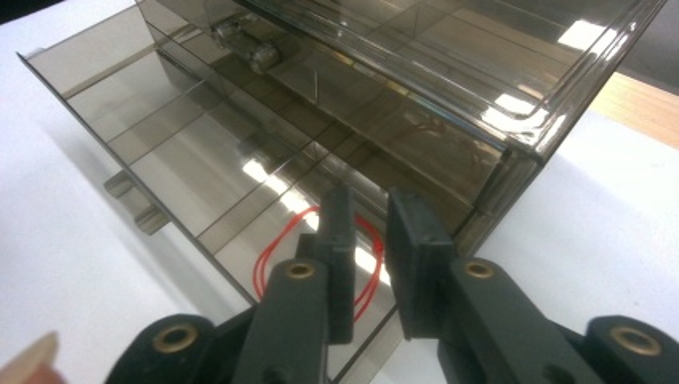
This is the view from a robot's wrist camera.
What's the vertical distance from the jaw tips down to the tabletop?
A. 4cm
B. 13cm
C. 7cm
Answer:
C.
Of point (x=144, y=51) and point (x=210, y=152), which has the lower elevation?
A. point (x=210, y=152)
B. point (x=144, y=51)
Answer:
A.
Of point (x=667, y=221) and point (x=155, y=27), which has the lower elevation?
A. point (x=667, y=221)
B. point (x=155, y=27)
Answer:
A.
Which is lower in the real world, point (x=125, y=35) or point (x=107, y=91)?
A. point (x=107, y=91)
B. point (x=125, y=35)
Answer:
A.
